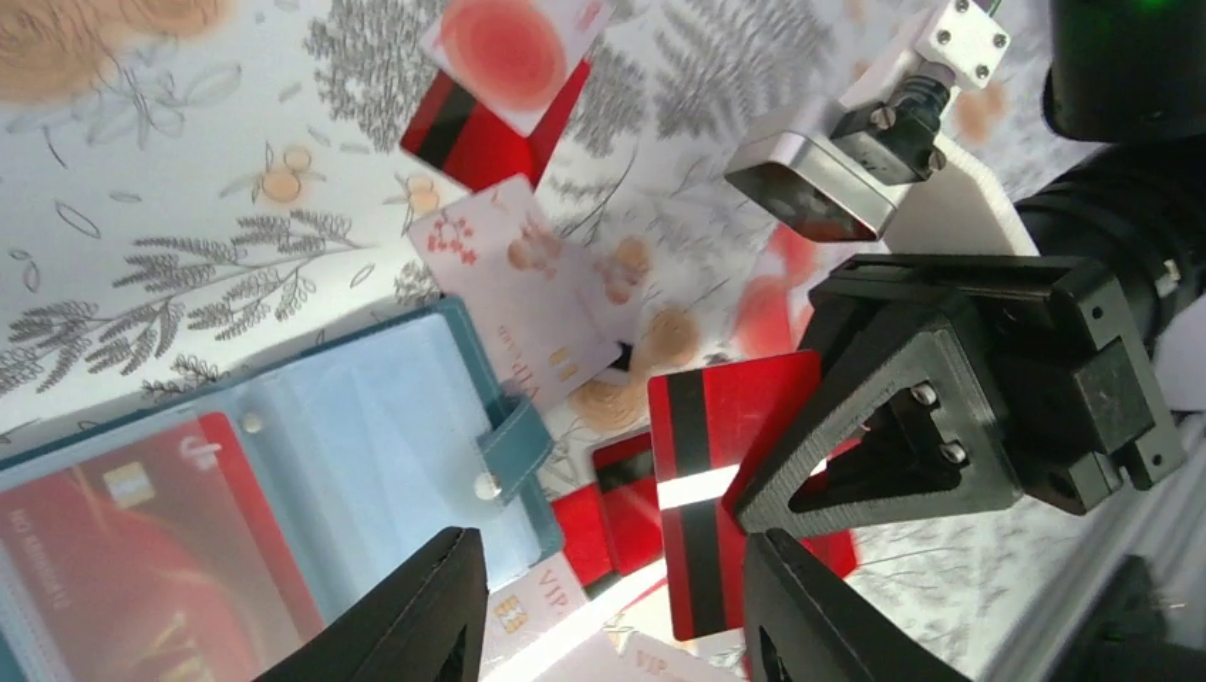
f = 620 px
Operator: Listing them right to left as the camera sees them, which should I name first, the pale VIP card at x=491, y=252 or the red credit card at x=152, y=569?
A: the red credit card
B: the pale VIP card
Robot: B
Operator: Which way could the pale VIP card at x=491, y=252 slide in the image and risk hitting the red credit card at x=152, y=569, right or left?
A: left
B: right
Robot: A
